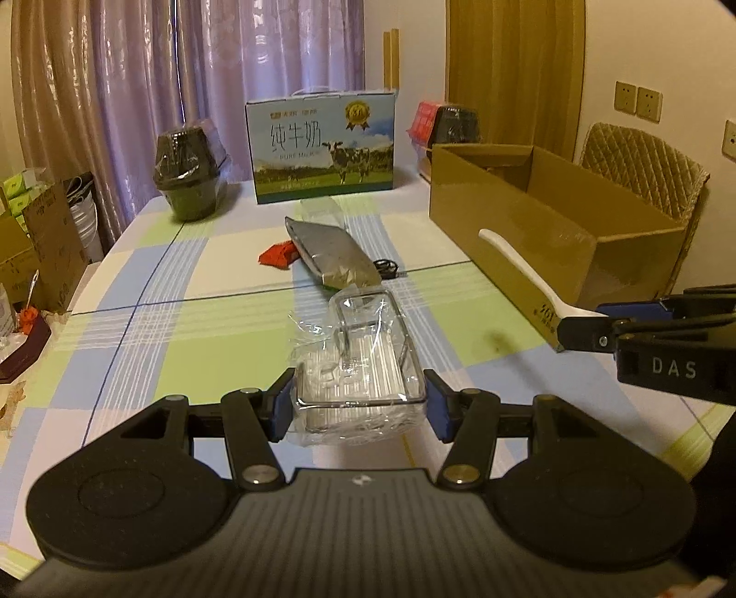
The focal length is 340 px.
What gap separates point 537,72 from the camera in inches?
28.55

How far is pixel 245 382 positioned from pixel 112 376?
159 millimetres

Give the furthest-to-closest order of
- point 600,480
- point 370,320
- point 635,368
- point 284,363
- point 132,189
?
point 132,189, point 284,363, point 370,320, point 635,368, point 600,480

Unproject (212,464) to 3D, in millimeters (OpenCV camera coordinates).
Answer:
(-113, 130, 220)

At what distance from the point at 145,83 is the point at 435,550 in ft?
5.603

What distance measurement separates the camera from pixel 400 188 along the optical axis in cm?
68.2

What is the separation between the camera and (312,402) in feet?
0.444

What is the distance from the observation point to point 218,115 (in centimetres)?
127.6

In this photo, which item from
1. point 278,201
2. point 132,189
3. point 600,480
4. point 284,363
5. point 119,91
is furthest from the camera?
point 132,189

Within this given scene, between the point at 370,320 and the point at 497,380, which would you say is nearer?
the point at 370,320

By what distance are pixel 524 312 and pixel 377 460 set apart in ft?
0.765

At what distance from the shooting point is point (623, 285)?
278mm

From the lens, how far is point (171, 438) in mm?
70

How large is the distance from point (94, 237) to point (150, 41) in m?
0.909

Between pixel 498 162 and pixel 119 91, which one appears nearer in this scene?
pixel 498 162

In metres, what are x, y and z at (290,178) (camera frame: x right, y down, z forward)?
(-0.133, -0.216, 0.611)

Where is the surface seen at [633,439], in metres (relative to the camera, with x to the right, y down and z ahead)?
(0.244, 0.132, 0.216)

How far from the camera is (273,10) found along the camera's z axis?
1.067 m

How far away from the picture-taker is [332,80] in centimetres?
129.9

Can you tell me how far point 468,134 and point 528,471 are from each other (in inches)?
25.59

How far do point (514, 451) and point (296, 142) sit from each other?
57.5cm

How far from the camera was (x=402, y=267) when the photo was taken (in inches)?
17.49

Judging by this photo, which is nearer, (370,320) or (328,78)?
(370,320)
